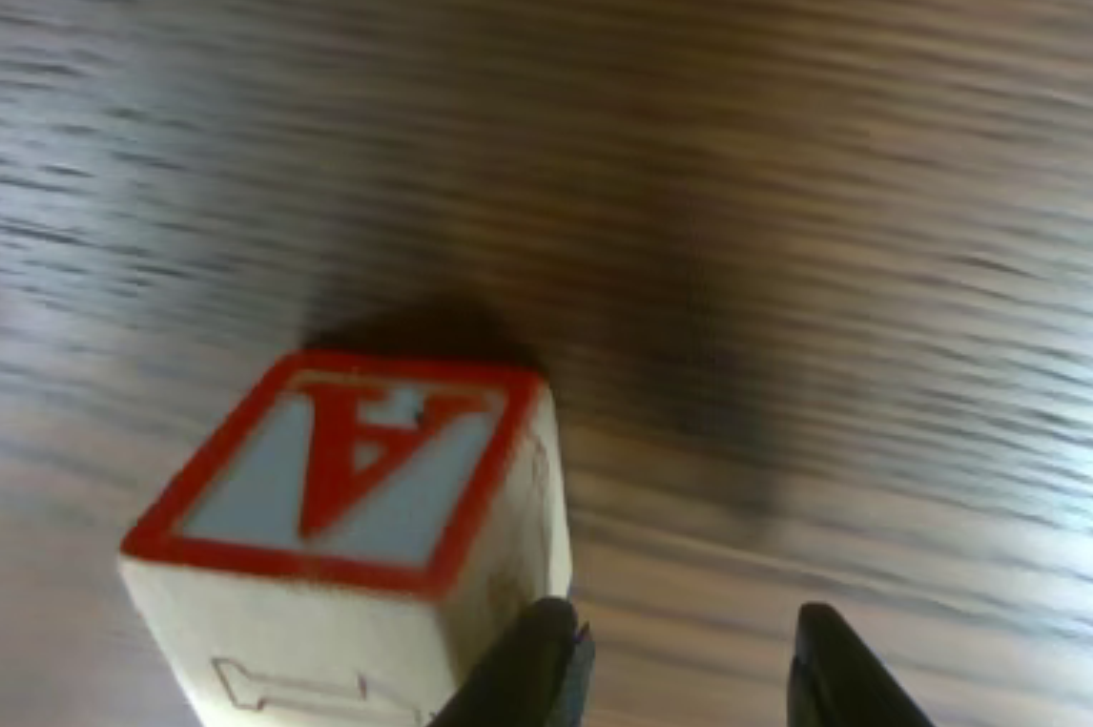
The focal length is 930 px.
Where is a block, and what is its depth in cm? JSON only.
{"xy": [347, 542], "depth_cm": 7.6}
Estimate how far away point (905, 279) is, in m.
0.08
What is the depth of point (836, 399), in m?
0.09
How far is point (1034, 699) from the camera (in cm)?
11.2
